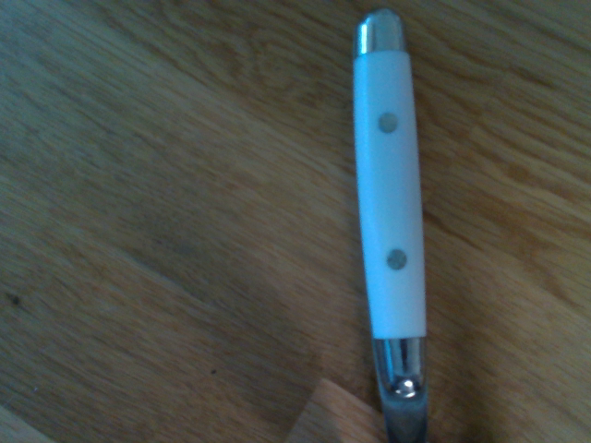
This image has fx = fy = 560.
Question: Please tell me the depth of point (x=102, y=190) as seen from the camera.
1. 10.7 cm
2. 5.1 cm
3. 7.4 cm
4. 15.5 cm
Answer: 4

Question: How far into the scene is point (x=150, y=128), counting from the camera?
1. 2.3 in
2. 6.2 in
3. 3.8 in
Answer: 2

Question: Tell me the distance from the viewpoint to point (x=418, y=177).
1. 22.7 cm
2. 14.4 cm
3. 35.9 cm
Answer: 2

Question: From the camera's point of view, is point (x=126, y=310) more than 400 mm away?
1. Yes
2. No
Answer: 2

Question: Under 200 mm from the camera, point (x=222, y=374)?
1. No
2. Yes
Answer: 2

